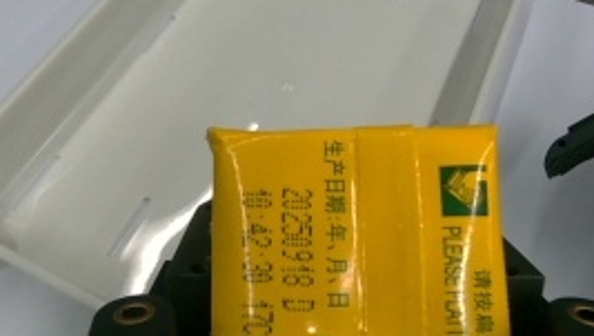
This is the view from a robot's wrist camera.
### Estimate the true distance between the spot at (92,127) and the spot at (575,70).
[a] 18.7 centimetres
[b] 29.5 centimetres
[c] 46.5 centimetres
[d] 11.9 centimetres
[b] 29.5 centimetres

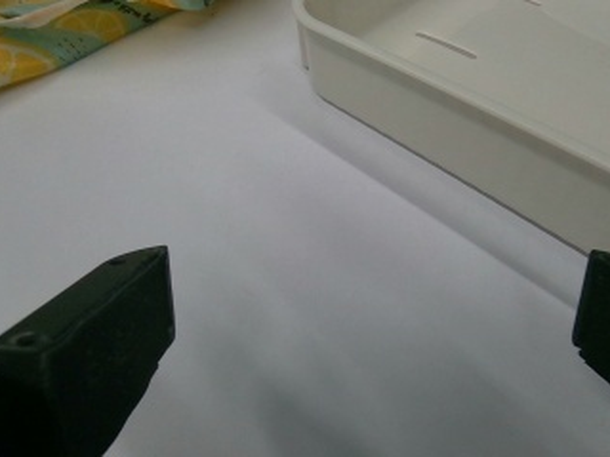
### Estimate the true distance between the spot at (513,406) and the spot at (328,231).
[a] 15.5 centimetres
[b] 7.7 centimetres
[b] 7.7 centimetres

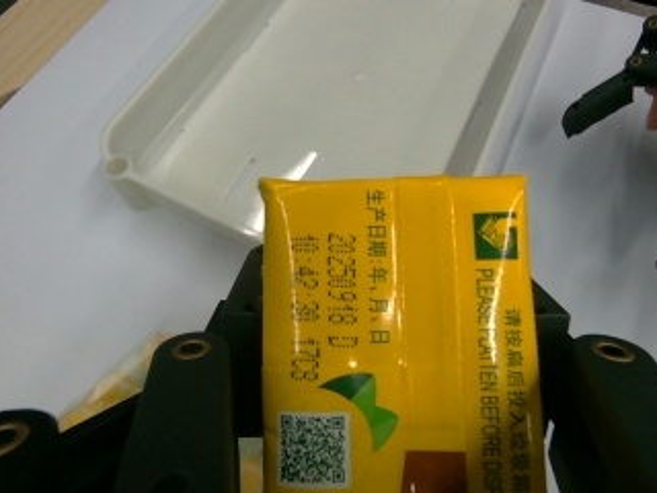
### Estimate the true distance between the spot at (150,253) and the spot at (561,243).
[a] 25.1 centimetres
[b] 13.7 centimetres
[a] 25.1 centimetres

